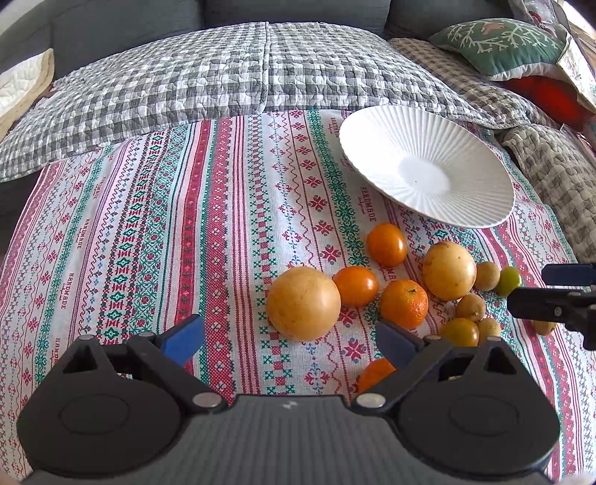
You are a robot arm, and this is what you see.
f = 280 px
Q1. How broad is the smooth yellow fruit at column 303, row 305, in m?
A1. Something like 0.049 metres.

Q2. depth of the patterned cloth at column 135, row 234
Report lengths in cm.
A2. Approximately 24.7 centimetres.

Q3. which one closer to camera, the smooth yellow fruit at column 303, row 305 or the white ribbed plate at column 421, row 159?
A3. The smooth yellow fruit is closest.

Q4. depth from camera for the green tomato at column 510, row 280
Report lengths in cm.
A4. Depth: 19.5 centimetres.

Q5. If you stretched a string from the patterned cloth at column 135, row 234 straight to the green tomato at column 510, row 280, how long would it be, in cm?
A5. Roughly 36.3 centimetres in a straight line.

